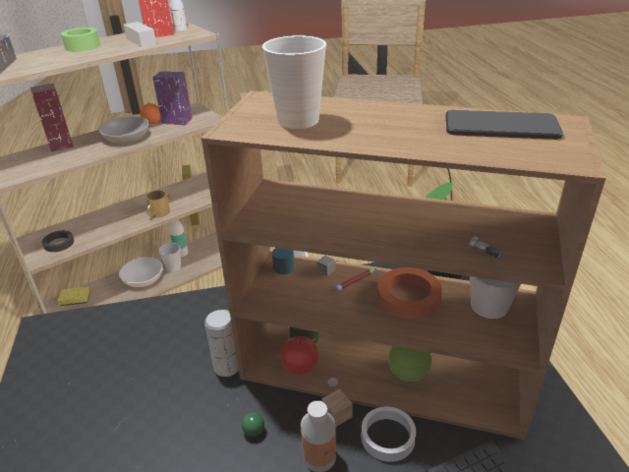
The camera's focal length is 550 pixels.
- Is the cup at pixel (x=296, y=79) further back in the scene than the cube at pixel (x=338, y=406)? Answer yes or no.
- No
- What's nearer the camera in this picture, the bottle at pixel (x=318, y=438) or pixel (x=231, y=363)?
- The bottle at pixel (x=318, y=438)
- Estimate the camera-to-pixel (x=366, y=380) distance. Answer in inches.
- About 41.1 inches
